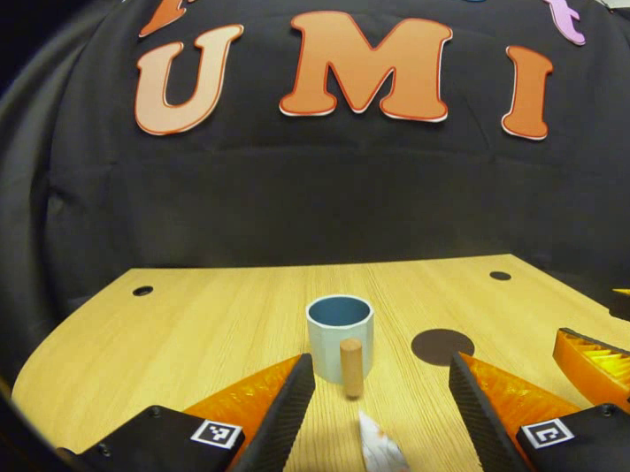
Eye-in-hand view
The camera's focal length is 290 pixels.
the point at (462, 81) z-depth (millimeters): 449
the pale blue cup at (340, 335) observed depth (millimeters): 243
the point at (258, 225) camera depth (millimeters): 581
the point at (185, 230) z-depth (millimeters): 594
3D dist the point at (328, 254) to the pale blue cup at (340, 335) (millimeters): 351
